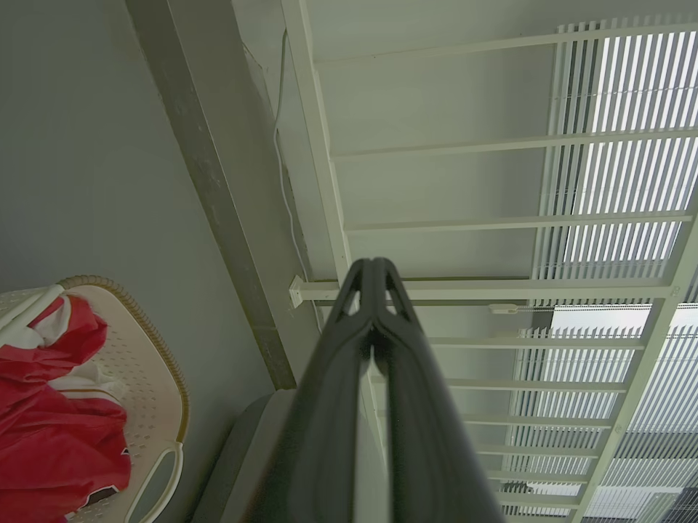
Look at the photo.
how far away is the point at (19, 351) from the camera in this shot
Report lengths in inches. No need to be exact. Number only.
13

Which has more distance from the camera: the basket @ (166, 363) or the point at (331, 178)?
point at (331, 178)

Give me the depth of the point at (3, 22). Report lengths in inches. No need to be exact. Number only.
15

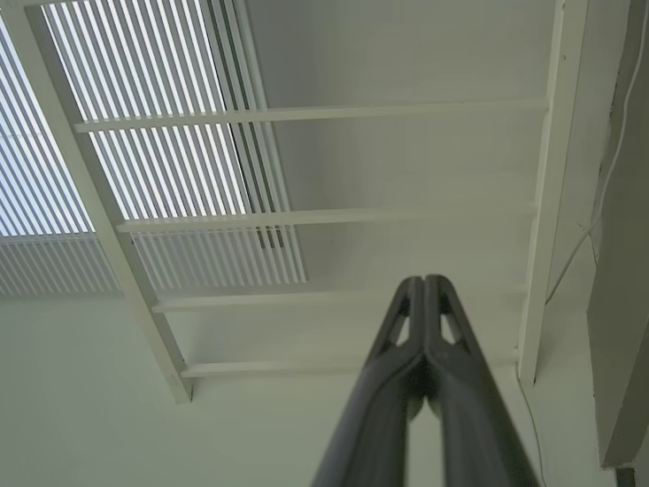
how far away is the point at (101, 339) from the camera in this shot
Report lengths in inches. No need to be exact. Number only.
49

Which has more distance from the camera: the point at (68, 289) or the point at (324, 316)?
point at (68, 289)

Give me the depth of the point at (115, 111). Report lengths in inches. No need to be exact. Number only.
35

